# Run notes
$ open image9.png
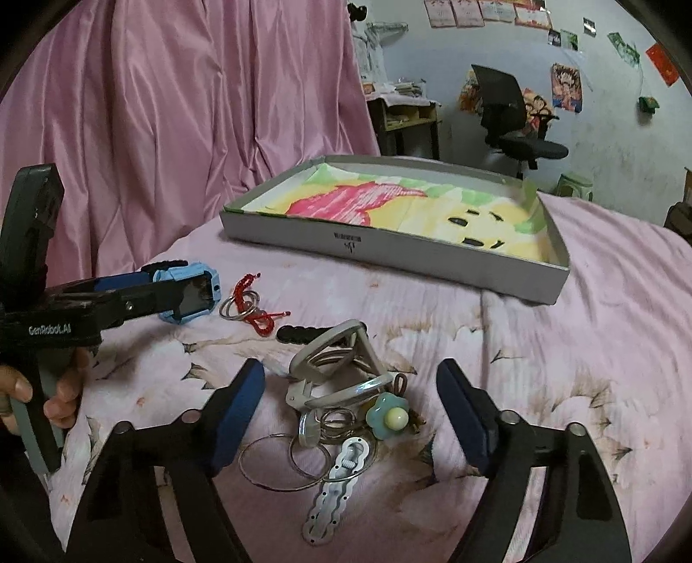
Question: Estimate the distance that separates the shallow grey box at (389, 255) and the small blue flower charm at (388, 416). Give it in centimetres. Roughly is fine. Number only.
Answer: 13

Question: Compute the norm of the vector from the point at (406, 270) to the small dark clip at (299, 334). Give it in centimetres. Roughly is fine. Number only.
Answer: 10

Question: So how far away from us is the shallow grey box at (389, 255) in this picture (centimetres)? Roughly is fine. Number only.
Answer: 21

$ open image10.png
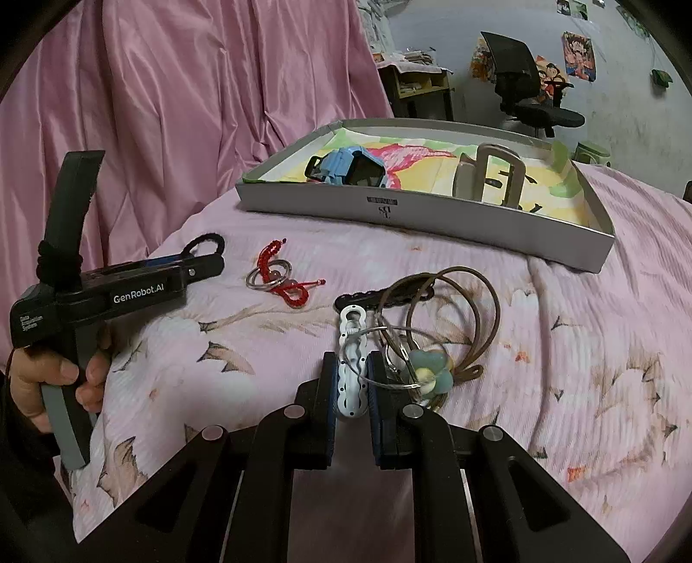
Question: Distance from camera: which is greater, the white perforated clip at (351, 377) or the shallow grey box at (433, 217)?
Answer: shallow grey box

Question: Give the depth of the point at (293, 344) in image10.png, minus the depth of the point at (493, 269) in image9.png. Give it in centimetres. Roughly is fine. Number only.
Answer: -4

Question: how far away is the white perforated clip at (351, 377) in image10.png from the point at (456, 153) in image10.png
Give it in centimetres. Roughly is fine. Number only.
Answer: 32

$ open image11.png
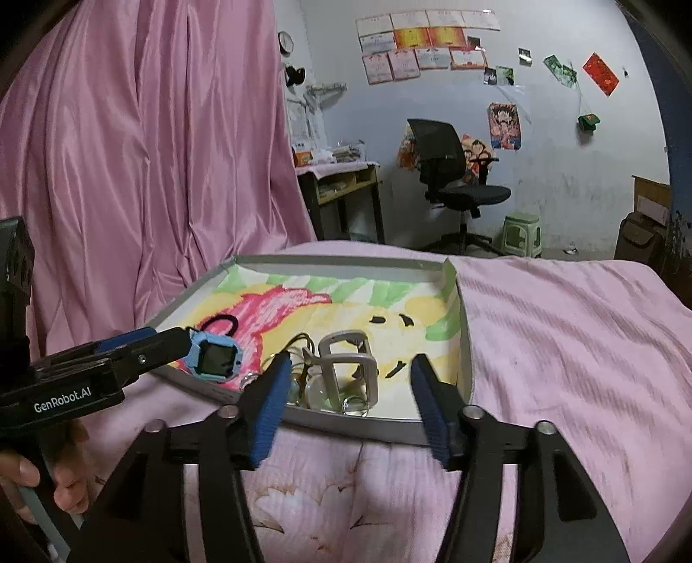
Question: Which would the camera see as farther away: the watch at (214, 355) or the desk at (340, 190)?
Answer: desk

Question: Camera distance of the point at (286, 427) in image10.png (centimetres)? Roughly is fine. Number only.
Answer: 7

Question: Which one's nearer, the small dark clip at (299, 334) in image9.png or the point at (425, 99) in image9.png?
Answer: small dark clip at (299, 334) in image9.png

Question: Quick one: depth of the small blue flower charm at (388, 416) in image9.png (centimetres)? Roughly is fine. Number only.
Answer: 12

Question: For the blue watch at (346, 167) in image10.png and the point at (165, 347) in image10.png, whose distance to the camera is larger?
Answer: blue watch at (346, 167) in image10.png

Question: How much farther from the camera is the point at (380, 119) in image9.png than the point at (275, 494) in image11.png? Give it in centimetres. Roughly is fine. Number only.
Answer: 74

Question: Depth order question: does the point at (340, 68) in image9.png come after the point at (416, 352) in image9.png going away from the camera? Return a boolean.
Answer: true

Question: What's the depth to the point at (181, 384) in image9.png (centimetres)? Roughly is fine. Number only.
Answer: 13

